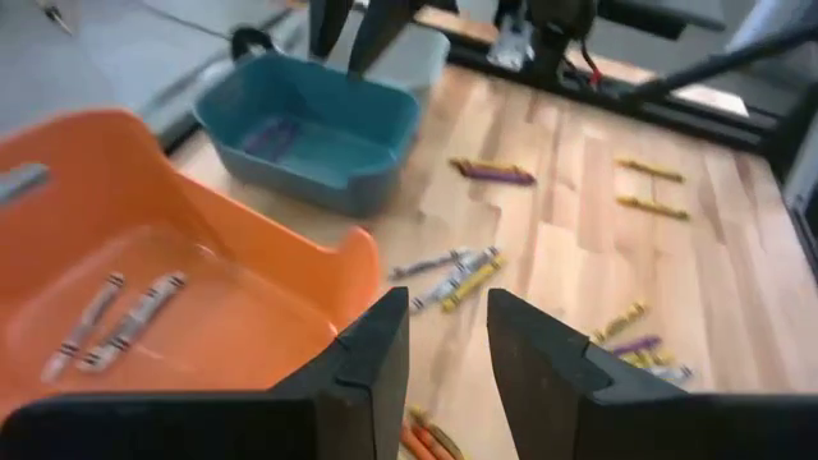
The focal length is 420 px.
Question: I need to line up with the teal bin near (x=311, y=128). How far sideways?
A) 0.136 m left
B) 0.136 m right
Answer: A

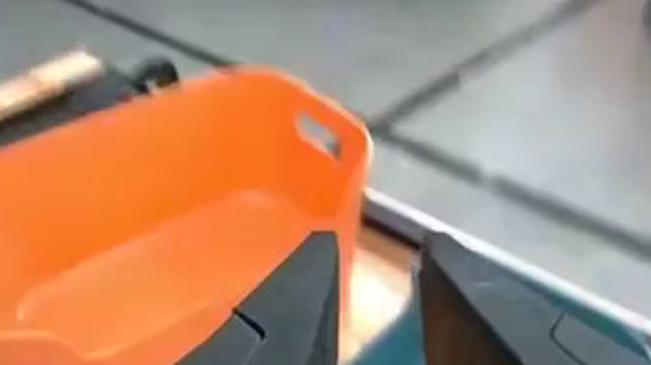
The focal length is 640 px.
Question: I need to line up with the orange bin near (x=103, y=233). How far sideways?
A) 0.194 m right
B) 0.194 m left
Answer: B

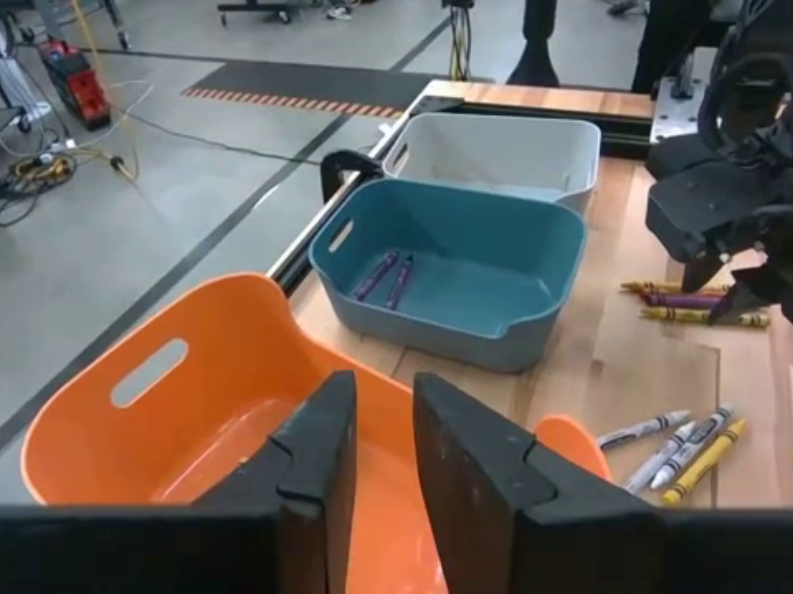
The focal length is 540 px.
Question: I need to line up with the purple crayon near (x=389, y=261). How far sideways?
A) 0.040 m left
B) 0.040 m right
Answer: B

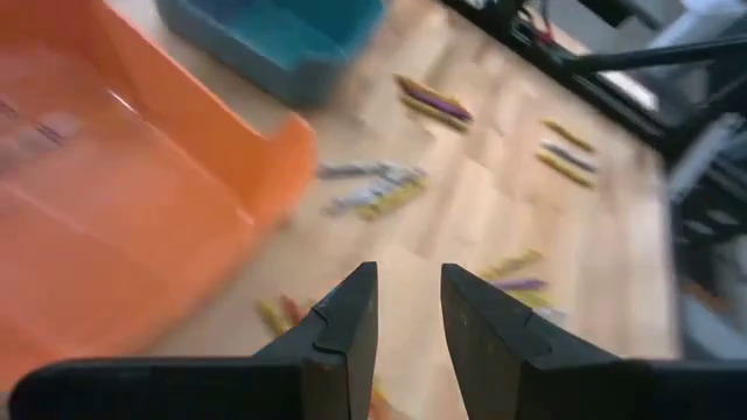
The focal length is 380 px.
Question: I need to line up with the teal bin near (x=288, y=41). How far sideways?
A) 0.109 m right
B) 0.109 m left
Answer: B

